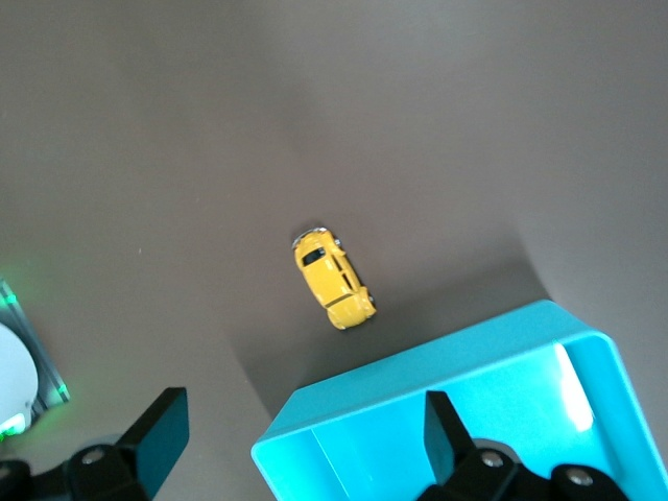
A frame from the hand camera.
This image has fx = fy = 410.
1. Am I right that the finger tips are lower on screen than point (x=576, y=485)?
No
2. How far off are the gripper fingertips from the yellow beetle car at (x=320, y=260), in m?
About 0.232 meters
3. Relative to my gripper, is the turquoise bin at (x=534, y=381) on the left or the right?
Right
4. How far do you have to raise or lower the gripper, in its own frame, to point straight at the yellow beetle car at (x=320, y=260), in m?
0.025 meters up
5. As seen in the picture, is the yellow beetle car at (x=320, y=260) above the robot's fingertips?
Yes
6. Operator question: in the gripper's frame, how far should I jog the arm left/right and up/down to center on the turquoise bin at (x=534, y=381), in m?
0.218 meters right / 0.102 meters down
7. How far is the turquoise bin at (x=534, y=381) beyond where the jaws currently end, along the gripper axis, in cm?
About 23.8 centimeters
